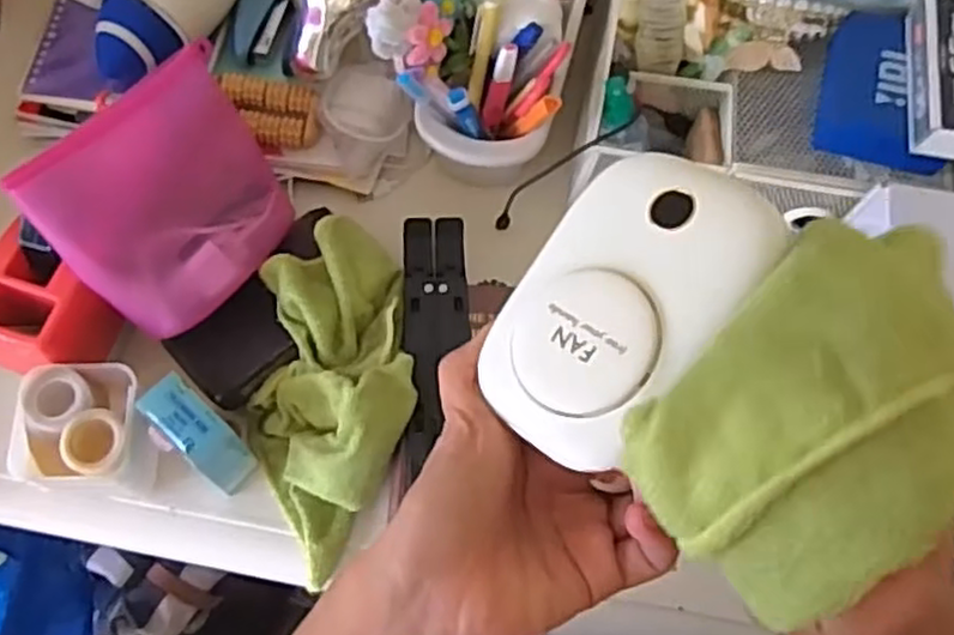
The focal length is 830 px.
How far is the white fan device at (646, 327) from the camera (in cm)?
31.1
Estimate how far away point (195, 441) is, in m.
0.542
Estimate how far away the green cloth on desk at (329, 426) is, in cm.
57.4
